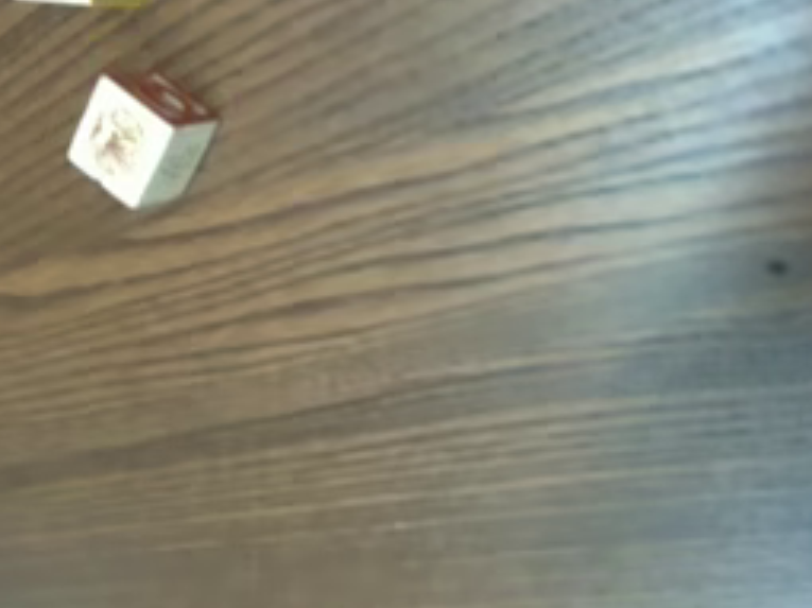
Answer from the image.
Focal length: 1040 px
Prompt: The pale wooden cube at (148, 122) — how wide is it in reality?
Response: approx. 38 millimetres

Prompt: What's the depth of the pale wooden cube at (148, 122) in this frame?
Response: approx. 307 millimetres

